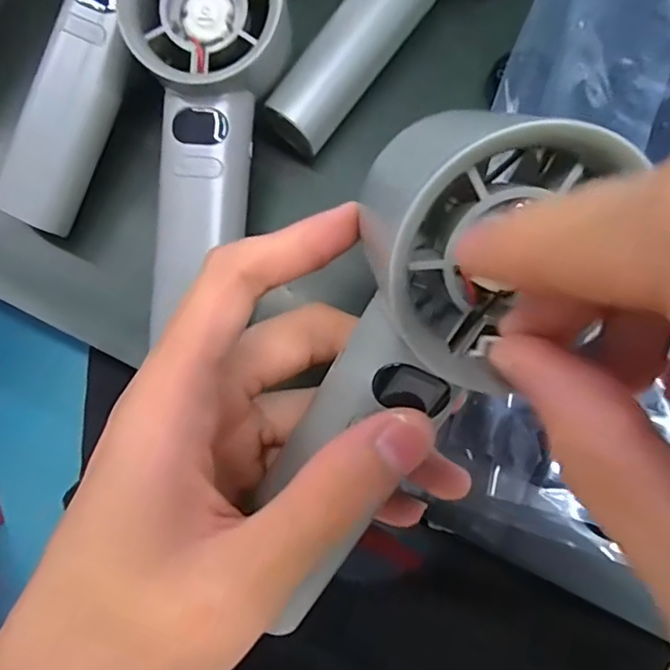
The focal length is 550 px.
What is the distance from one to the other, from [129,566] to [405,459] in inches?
2.62

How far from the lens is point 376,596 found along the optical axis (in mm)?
477

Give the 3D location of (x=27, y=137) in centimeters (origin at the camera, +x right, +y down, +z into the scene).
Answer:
(-12.1, -7.7, 20.8)

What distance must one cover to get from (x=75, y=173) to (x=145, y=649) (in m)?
0.182

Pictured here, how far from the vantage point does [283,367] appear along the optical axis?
0.157 metres

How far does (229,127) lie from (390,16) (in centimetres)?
7.8

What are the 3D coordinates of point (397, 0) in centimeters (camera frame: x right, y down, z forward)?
(2.3, -13.0, 21.2)

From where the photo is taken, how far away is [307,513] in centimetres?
12.6

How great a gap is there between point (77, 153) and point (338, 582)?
1.335 ft

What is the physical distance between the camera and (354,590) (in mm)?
479

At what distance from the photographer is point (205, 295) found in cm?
13.2

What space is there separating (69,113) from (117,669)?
0.635 ft

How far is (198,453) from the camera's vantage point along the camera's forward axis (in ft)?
0.406

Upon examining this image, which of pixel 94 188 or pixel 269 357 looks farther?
pixel 94 188

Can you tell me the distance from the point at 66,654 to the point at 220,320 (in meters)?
0.079

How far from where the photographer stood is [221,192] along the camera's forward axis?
20.2cm

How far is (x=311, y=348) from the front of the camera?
16.2cm

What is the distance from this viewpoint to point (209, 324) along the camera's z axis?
5.15 inches

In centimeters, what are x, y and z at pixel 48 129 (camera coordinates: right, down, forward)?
(-11.3, -8.1, 20.9)
